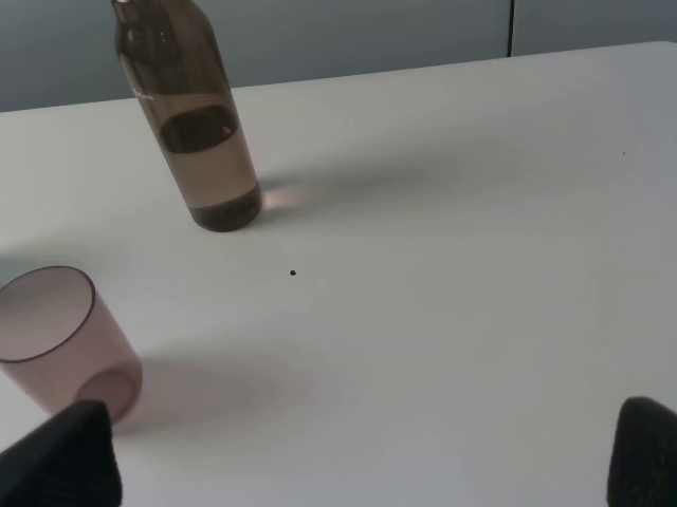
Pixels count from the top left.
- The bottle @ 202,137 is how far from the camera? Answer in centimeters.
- 47.1 cm
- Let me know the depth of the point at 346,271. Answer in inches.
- 19.3 in
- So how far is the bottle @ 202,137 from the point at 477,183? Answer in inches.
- 9.0 in
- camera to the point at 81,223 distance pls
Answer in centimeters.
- 56.8 cm
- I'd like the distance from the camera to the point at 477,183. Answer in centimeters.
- 54.2 cm
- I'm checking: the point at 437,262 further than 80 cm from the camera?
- no
